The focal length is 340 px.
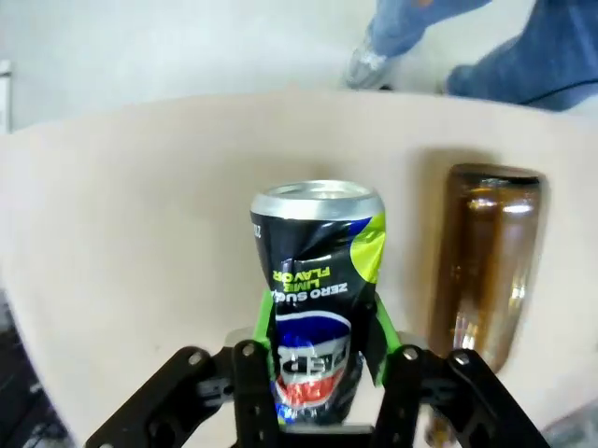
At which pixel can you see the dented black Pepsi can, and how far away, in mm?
[318, 266], 119 mm

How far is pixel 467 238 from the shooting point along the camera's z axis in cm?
14.0

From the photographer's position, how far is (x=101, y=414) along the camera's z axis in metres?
0.224

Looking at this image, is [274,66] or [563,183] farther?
[274,66]

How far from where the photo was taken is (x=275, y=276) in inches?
4.83

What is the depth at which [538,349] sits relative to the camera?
8.59 inches

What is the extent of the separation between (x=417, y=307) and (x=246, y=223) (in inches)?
4.57

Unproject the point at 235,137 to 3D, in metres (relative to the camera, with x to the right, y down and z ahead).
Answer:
(-0.032, -0.047, 0.167)

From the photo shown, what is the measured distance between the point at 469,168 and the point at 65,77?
1.220 meters

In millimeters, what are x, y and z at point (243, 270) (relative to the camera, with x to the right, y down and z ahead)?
(-31, 23, 189)

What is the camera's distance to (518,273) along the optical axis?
0.139 meters

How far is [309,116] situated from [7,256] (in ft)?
0.769

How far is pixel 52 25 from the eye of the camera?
2.631 feet

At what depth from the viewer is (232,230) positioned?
181 millimetres

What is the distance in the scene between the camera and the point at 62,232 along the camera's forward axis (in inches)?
7.04

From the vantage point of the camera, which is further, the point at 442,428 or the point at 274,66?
the point at 274,66

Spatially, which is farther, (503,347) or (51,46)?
(51,46)

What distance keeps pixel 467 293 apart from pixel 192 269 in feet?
0.486
